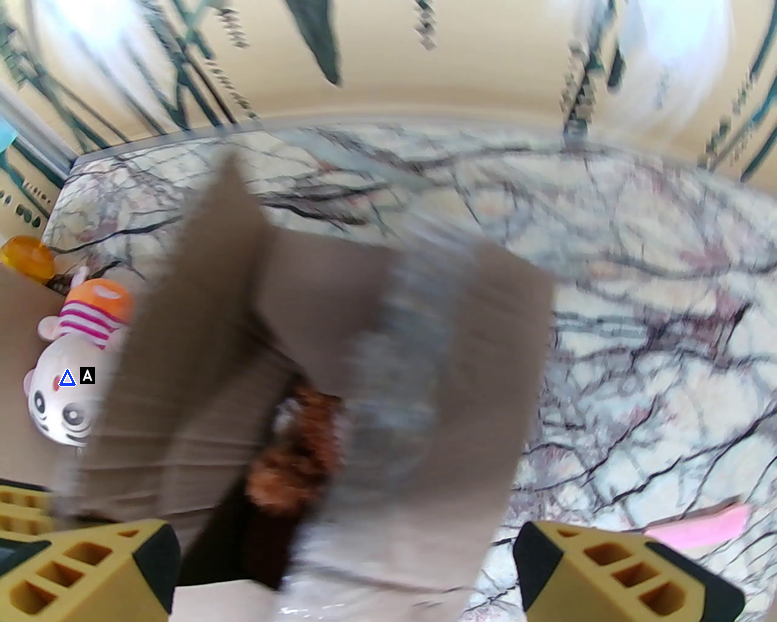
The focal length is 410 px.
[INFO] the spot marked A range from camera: 286 millimetres.
